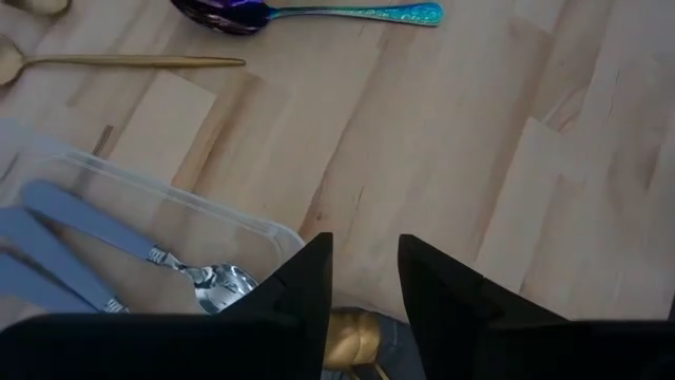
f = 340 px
lateral correction for the iridescent purple spoon at (237, 17) = left by 3.2 in
tool-frame planar gripper move to the teal handle at (416, 16) = right by 2.0 in; up by 3.8 in
pre-approach TCP alignment for the silver spoon at (222, 281) = left by 3.4 in; down by 2.9 in
the gold spoon at (24, 62) left/right from fingers = left by 8.5 in
the gold spoon at (24, 62) approach depth from the gripper tips = 5.4 in
the iridescent purple spoon at (237, 17) depth along approach from fingertips = 6.4 in
fingertip plane to the silver spoon at (222, 281) = 3.6 in
